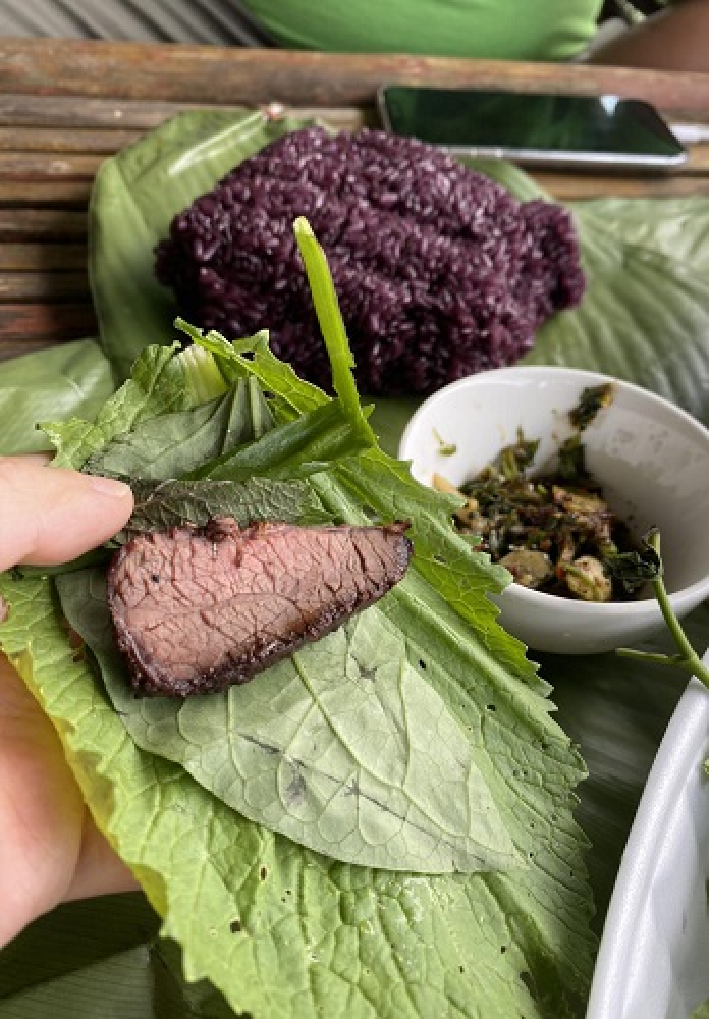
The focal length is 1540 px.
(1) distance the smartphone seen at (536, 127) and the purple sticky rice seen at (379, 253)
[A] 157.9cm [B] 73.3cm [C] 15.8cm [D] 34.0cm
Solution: C
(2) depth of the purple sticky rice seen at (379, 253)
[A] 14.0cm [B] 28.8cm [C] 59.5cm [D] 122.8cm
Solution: C
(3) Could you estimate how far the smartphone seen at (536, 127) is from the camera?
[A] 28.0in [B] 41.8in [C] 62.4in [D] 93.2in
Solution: A
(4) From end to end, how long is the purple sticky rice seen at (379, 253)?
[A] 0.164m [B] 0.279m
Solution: A
